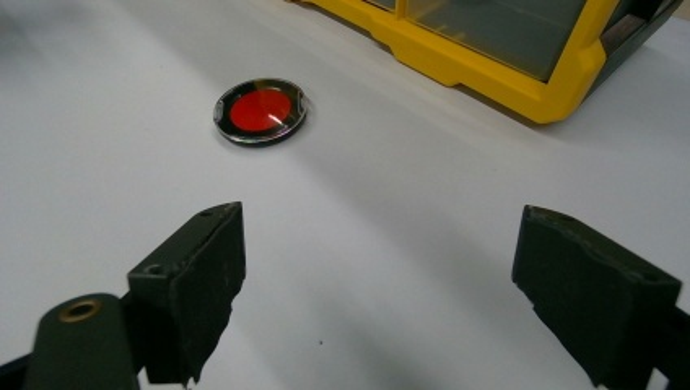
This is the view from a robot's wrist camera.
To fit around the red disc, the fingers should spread 40 mm.
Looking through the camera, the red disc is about 233 mm away.
